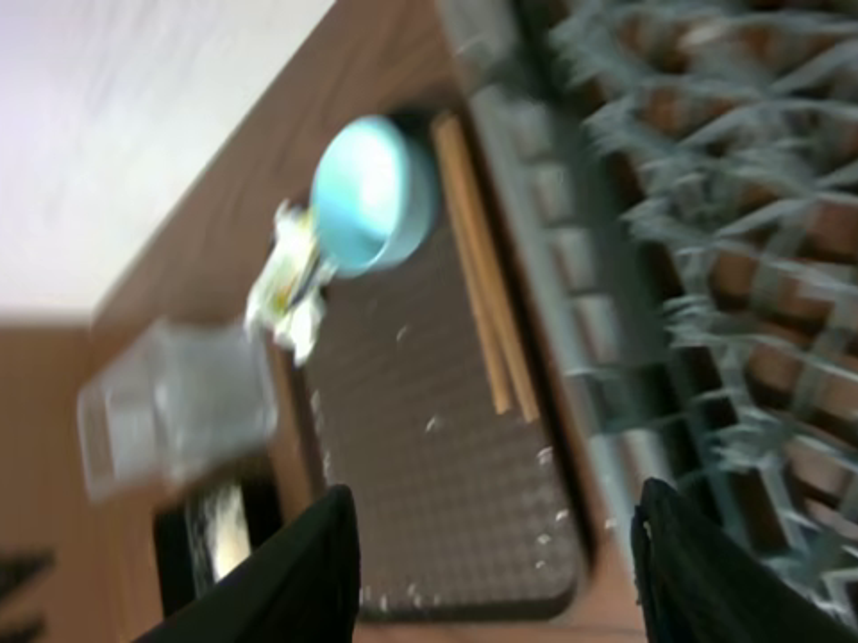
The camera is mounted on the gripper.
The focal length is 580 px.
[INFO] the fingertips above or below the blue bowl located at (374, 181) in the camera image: below
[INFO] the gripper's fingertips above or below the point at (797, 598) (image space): above
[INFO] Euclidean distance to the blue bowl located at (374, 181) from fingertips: 44 centimetres
